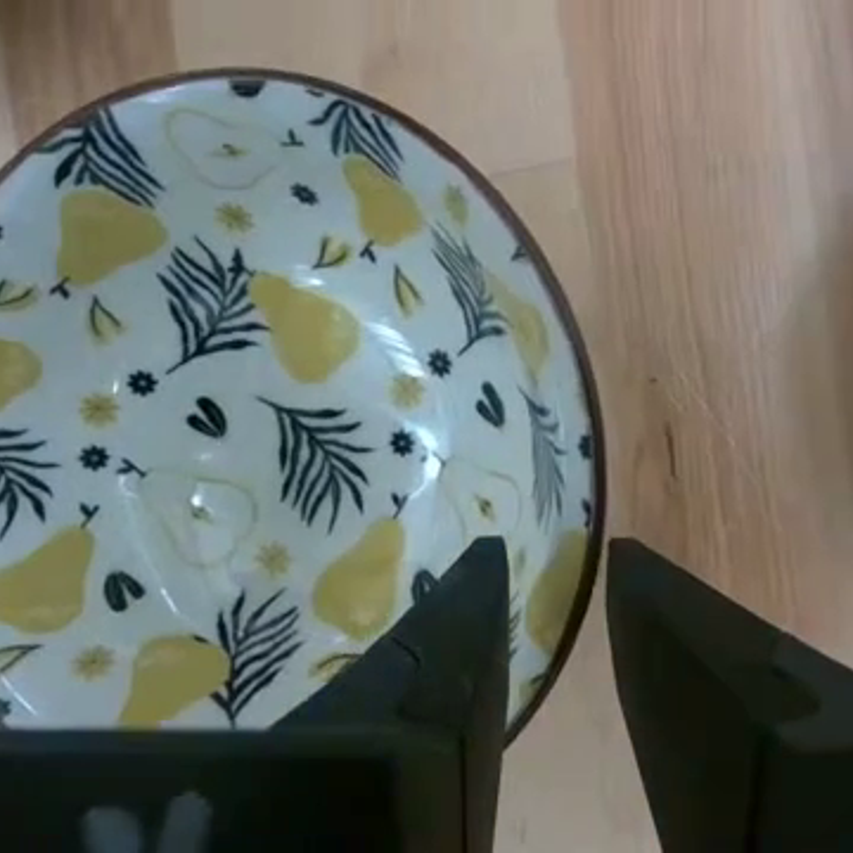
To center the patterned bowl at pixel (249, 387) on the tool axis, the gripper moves 57 mm to the left and 10 mm up.
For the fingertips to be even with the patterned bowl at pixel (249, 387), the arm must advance 51 mm.
